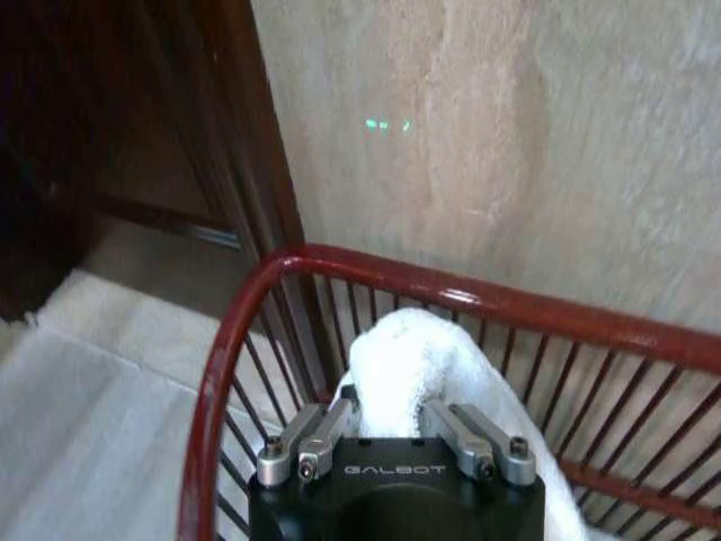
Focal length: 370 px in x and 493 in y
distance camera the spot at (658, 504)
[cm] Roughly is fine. 31 centimeters
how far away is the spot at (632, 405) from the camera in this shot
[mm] 276 millimeters
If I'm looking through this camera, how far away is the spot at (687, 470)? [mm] 287 millimeters
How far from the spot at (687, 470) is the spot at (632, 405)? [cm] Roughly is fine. 7 centimeters
